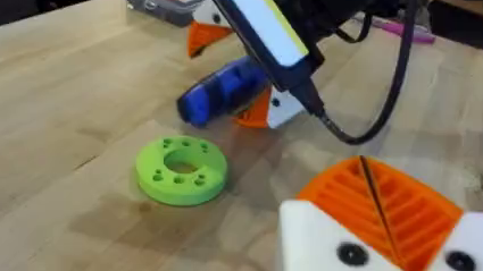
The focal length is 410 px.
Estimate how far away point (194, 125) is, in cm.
48.5
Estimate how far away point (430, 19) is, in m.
1.573
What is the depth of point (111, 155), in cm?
42.4
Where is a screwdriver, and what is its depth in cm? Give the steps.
Location: (222, 91)
Edge pixels: (210, 75), (232, 112)
Size in the image = √((232 − 210)² + (112 − 75)²) = 43 px
Physical size ≈ 5.1 cm
Distance from the camera = focal length × physical size ÷ size in the image = 410 × 5.1 ÷ 43 = 48.6 cm
